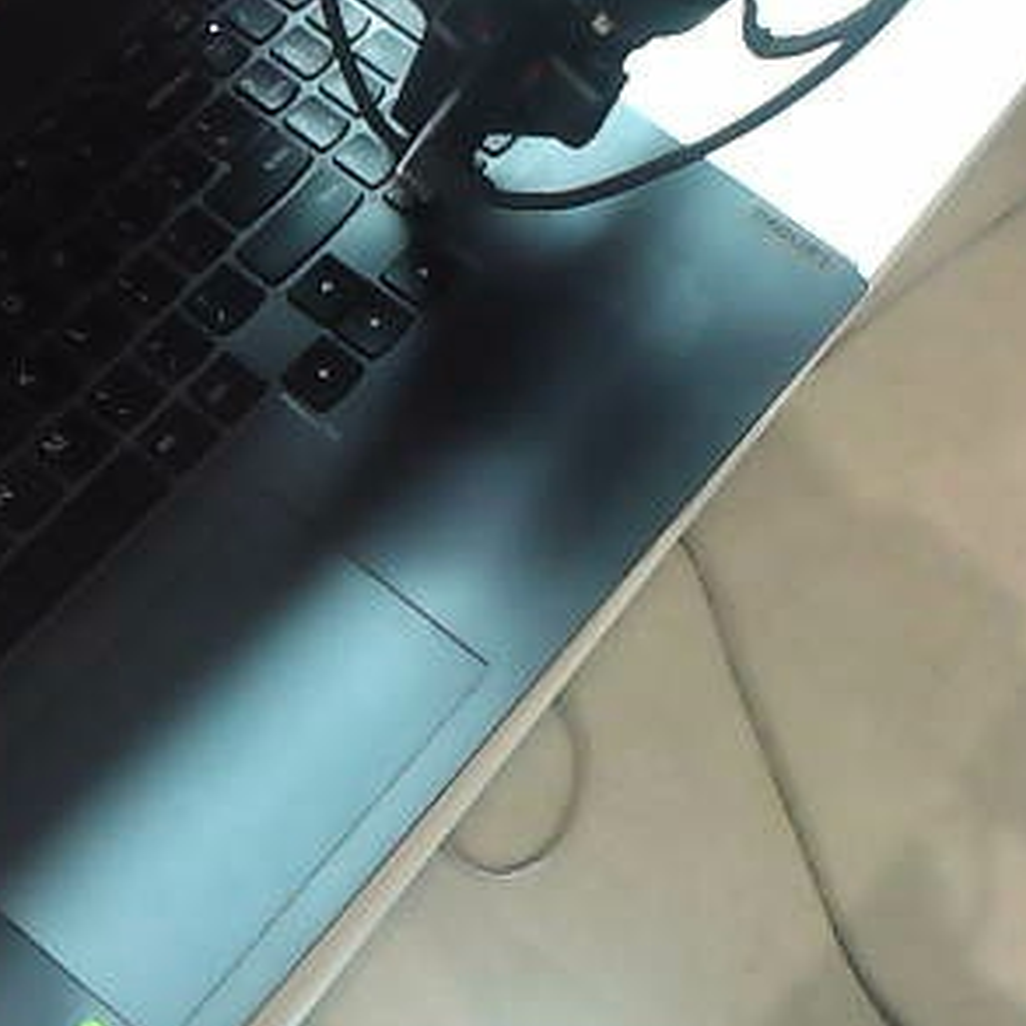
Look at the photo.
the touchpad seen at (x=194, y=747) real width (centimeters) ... 8
